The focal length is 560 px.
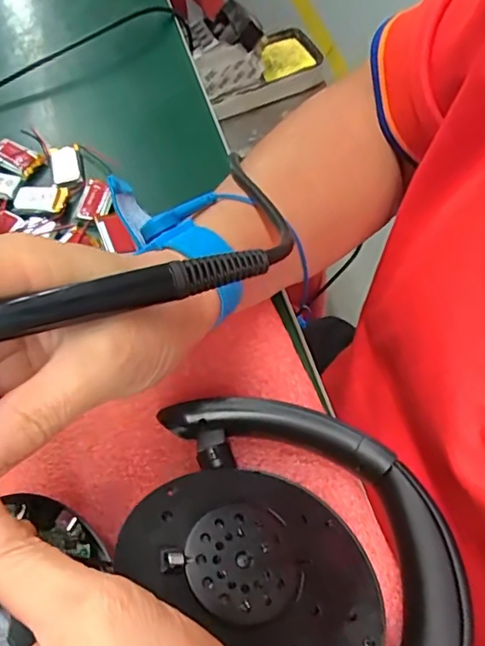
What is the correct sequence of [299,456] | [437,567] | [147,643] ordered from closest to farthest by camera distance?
[147,643], [437,567], [299,456]

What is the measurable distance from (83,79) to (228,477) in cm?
32.8

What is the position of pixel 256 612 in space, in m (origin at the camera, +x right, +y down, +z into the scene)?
(0.004, 0.101, 0.184)

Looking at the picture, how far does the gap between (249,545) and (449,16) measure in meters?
0.250

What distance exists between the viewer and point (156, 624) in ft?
0.431

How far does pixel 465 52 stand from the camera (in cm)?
26.5

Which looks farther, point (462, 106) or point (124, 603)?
point (462, 106)

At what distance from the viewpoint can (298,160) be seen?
0.951 ft

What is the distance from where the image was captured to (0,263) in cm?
16.3

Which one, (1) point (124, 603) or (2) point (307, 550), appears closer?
(1) point (124, 603)

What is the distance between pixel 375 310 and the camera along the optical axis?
0.325m

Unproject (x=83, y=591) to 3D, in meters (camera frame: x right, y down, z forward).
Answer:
(-0.041, 0.069, 0.132)

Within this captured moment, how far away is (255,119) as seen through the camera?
2.060 ft

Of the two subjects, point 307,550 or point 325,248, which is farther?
point 325,248

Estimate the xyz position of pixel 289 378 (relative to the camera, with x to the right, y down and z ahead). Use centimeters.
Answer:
(2.1, 2.9, 27.9)

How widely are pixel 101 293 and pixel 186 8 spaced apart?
1.778m

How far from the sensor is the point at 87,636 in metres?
0.123

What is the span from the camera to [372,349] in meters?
0.332

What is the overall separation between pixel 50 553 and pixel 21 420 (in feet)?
0.135

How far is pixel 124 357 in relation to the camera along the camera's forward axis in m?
0.175

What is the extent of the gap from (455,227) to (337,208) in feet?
0.210

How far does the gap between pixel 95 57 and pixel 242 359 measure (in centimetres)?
26.7

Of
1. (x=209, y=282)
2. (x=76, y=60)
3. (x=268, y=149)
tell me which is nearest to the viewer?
(x=209, y=282)
